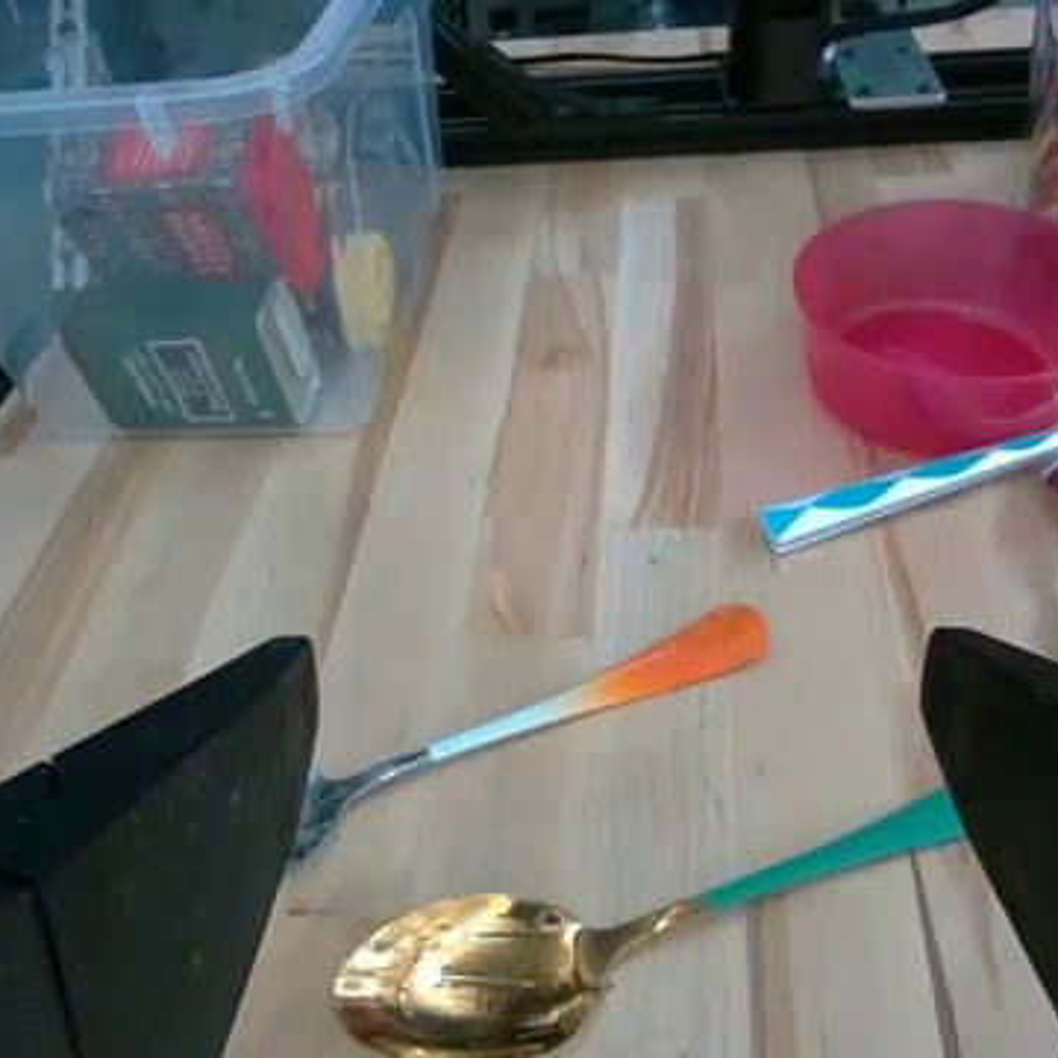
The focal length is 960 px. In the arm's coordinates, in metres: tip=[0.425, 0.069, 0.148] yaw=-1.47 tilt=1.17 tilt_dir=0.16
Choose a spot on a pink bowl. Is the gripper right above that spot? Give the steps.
Pink bowl: at (965, 304)
Spot straight below the gripper: below the picture
Error right in the picture: about 0.142 m
Error up in the picture: about 0.288 m
Picture right, in the arm's axes = (cos(yaw), sin(yaw)) = (cos(-1.47), sin(-1.47)) = (0.101, -0.995)
Picture up, in the arm's axes = (-sin(yaw), cos(yaw)) = (0.995, 0.101)
Move = error right * picture right + error up * picture up = 0.142 * (0.101, -0.995) + 0.288 * (0.995, 0.101) = (0.301, -0.112) m
Goal = tip + move = (0.425, 0.069) + (0.301, -0.112) = (0.726, -0.043) m
Distance to move = sqrt(0.301^2 + (-0.112)^2) = 0.321 m
Lined up (within 0.02 m)? 0.321 >= 0.02, so no
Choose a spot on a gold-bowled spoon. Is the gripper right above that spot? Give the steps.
Gold-bowled spoon: at (477, 980)
Spot straight below the gripper: below the picture
Error right in the picture: about -0.048 m
Error up in the picture: about 0.019 m
Picture right, in the arm's axes = (cos(yaw), sin(yaw)) = (cos(-1.47), sin(-1.47)) = (0.101, -0.995)
Picture up, in the arm's axes = (-sin(yaw), cos(yaw)) = (0.995, 0.101)
Move = error right * picture right + error up * picture up = -0.048 * (0.101, -0.995) + 0.019 * (0.995, 0.101) = (0.014, 0.050) m
Goal = tip + move = (0.425, 0.069) + (0.014, 0.050) = (0.439, 0.119) m
Distance to move = sqrt(0.014^2 + 0.050^2) = 0.052 m
Lined up (within 0.02 m)? 0.052 >= 0.02, so no
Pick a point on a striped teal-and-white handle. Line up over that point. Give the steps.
Striped teal-and-white handle: at (841, 509)
Spot straight below the gripper: below the picture
Error right in the picture: about 0.065 m
Error up in the picture: about 0.169 m
Picture right, in the arm's axes = (cos(yaw), sin(yaw)) = (cos(-1.47), sin(-1.47)) = (0.101, -0.995)
Picture up, in the arm's axes = (-sin(yaw), cos(yaw)) = (0.995, 0.101)
Move = error right * picture right + error up * picture up = 0.065 * (0.101, -0.995) + 0.169 * (0.995, 0.101) = (0.175, -0.048) m
Goal = tip + move = (0.425, 0.069) + (0.175, -0.048) = (0.600, 0.021) m
Distance to move = sqrt(0.175^2 + (-0.048)^2) = 0.181 m
Lined up before the move (within 0.02 m)? 0.181 >= 0.02, so no
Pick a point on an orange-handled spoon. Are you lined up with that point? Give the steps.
Orange-handled spoon: at (718, 645)
Spot straight below the gripper: below the picture
Error right in the picture: about 0.019 m
Error up in the picture: about 0.124 m
Picture right, in the arm's axes = (cos(yaw), sin(yaw)) = (cos(-1.47), sin(-1.47)) = (0.101, -0.995)
Picture up, in the arm's axes = (-sin(yaw), cos(yaw)) = (0.995, 0.101)
Move = error right * picture right + error up * picture up = 0.019 * (0.101, -0.995) + 0.124 * (0.995, 0.101) = (0.125, -0.006) m
Goal = tip + move = (0.425, 0.069) + (0.125, -0.006) = (0.550, 0.063) m
Distance to move = sqrt(0.125^2 + (-0.006)^2) = 0.125 m
Lined up (within 0.02 m)? 0.125 >= 0.02, so no
